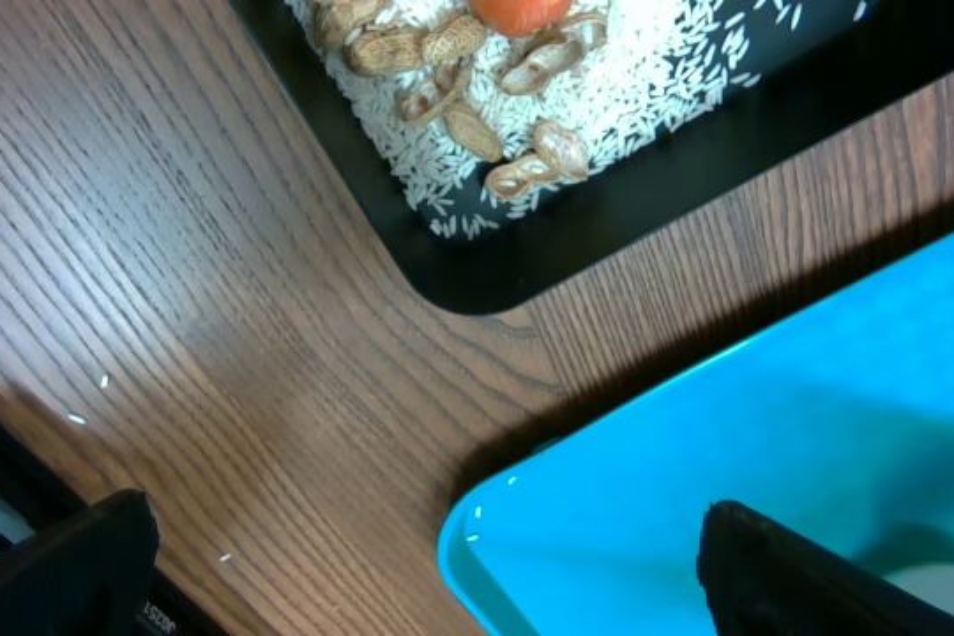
(1) Compute the distance along the gripper's forward axis from the finger tips to the black tray at (605, 195). (in centimetres) A rough figure will do. Spell it out.
Solution: eleven centimetres
(2) Please report the up or down distance, in the wrist camera image, between the gripper's pointing line and the black tray at (605, 195). (in centimetres) A rough figure will do. Spell it out.
Solution: three centimetres up
(3) Tell me the sideways offset of the black tray at (605, 195) relative to the end effector. (in centimetres) A rough figure will do. Spell it out.
Solution: six centimetres to the right
